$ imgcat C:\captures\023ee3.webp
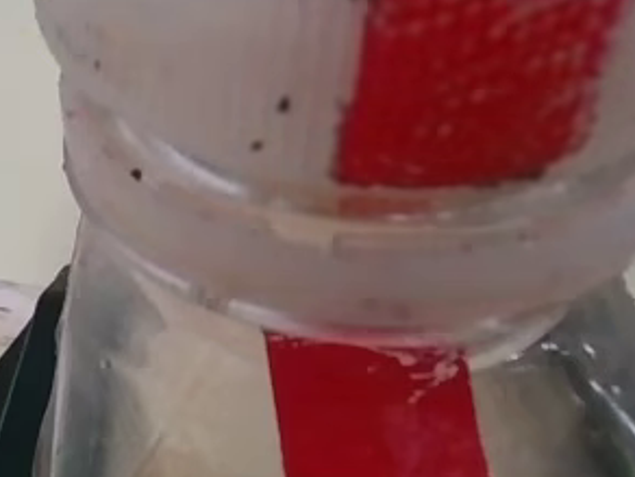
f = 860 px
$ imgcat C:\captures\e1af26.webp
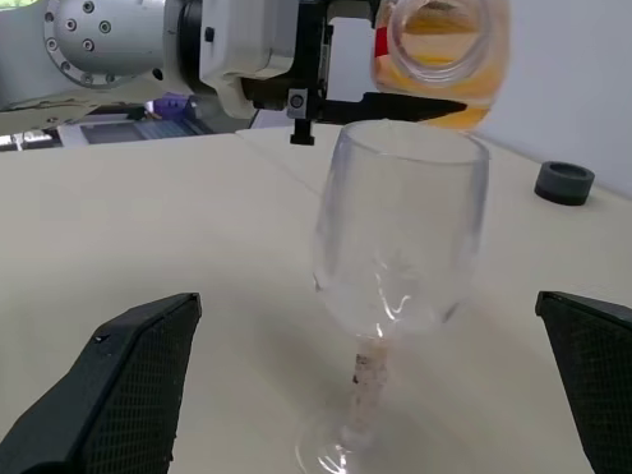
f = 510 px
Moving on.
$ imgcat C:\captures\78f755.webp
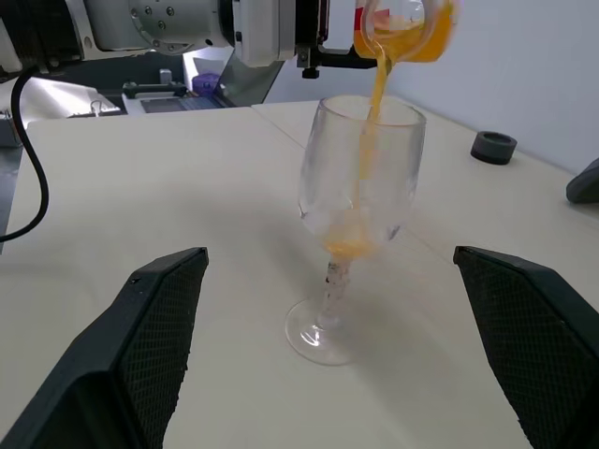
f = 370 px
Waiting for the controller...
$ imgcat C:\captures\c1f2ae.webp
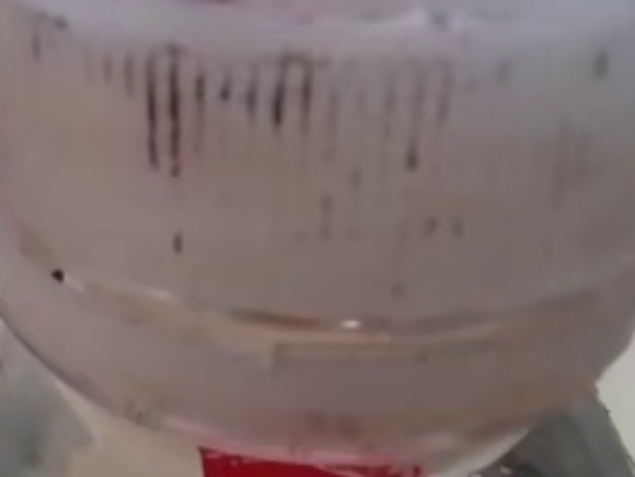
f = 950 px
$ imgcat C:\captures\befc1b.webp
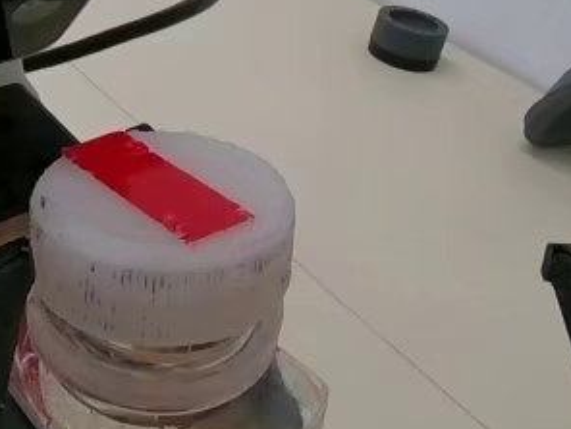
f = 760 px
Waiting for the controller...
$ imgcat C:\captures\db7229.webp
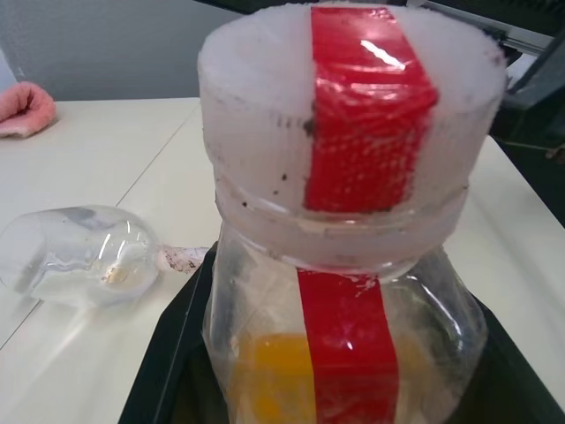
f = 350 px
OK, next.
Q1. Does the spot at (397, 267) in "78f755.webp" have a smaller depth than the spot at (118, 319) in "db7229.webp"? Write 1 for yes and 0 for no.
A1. 0

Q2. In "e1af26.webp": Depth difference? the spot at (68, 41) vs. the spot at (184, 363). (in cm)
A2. 14.8 centimeters.

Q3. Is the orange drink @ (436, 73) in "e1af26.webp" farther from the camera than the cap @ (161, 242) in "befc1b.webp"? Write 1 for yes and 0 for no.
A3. 1

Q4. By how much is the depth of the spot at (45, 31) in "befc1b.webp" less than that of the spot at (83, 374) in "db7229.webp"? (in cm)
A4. 9.4 centimeters.

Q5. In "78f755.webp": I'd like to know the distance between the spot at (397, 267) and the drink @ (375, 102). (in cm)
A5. 19.6 centimeters.

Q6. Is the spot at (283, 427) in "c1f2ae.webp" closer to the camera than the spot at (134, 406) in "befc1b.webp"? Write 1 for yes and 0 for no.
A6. 1

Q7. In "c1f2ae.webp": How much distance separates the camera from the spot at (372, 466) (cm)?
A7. 6.1 centimeters.

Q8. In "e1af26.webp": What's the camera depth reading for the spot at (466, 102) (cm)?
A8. 22.2 centimeters.

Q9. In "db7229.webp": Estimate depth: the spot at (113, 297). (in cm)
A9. 25.5 centimeters.

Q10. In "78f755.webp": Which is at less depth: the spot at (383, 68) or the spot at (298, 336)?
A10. The spot at (383, 68).

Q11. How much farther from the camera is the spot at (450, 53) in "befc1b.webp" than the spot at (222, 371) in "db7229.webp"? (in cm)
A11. 63.9 centimeters.

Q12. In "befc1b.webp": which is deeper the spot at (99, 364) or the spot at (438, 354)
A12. The spot at (438, 354).

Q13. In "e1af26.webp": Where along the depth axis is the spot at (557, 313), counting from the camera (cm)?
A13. 9.7 centimeters.

